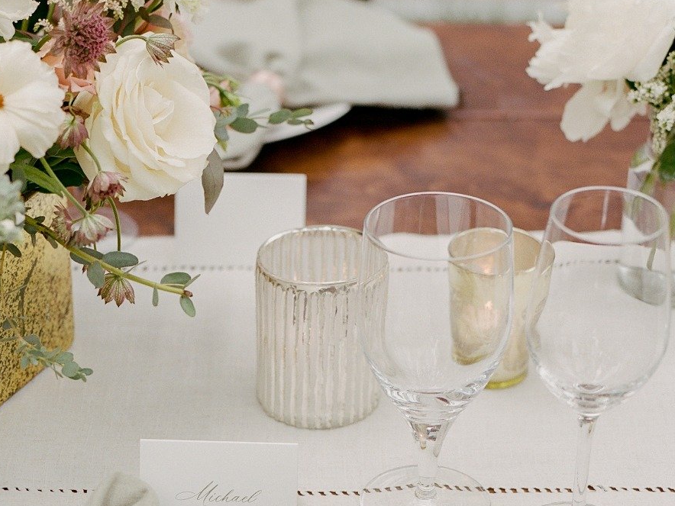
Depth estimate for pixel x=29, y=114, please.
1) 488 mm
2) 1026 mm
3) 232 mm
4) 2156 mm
2
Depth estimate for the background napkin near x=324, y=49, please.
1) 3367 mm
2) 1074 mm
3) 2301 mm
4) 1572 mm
4
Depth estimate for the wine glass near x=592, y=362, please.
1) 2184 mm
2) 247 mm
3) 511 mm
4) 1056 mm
4
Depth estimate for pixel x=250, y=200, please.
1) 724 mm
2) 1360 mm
2
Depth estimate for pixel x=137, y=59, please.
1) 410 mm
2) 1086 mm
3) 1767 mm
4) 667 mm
2
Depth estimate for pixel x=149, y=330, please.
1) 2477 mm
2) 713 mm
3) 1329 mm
3
